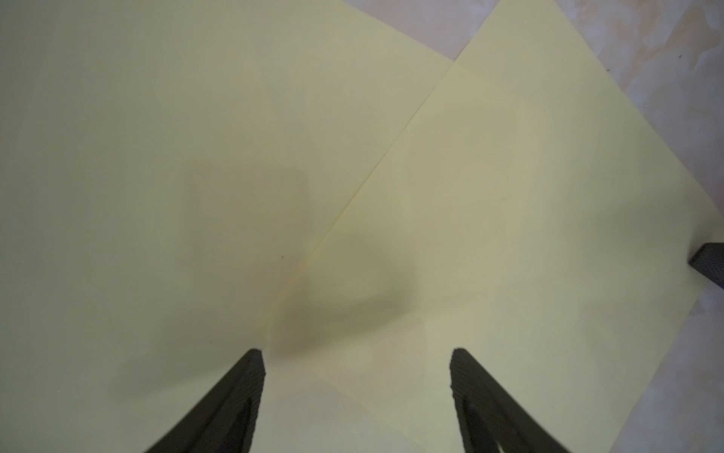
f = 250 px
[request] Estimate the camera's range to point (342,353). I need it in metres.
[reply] The camera is 0.112 metres from point (342,353).
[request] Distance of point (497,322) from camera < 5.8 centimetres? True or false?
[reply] false
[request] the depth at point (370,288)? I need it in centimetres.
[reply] Maybe 11.2 centimetres.
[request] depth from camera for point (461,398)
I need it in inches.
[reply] It's roughly 3.4 inches from the lens.
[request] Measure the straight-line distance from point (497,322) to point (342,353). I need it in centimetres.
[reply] About 7.7 centimetres apart.
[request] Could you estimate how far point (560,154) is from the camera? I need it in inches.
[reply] Point (560,154) sits about 5.0 inches away.
